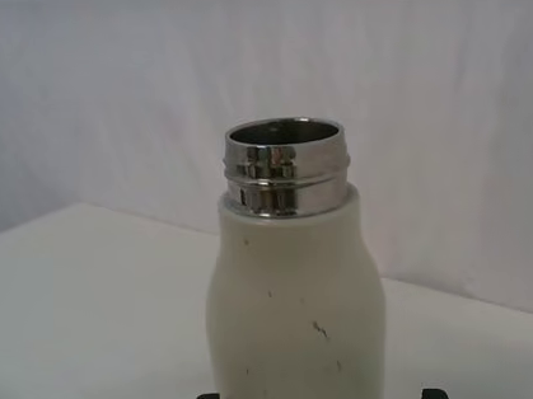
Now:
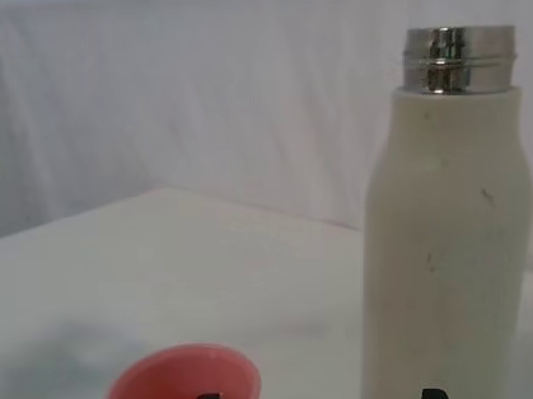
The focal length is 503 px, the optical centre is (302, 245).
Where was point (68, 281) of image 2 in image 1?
out of view
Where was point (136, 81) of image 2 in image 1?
[40, 95]
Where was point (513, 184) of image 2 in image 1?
[349, 313]
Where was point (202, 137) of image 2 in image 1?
[115, 155]
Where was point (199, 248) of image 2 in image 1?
[110, 279]
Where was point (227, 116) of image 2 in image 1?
[137, 133]
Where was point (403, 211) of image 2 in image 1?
[237, 340]
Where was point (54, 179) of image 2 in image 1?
out of view
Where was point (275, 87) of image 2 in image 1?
[183, 104]
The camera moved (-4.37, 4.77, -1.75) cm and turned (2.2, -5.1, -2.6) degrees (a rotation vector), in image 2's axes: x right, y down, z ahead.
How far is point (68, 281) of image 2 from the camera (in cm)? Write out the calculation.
Match in image 1: out of view, so can't triangulate
Estimated depth ≈ 51.6 cm
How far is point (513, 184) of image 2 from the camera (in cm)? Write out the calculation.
Match in image 1: (349, 313)
Lens distortion: small
Corrected for the turn = (349, 313) rotated by (-2.2, 5.1, 2.6) degrees = (391, 337)
Shift in y = 337 − 184 = 153 px
Pixels from centre = 337 − 245 = 92 px
Depth = (focal length × move down − pixels from centre × move ahead) ÷ shift = (503 × 4.77 − 92 × (-1.75)) ÷ 153 = (2399.31 − (-161)) ÷ 153 = 2560.31 ÷ 153 = 16.7 cm
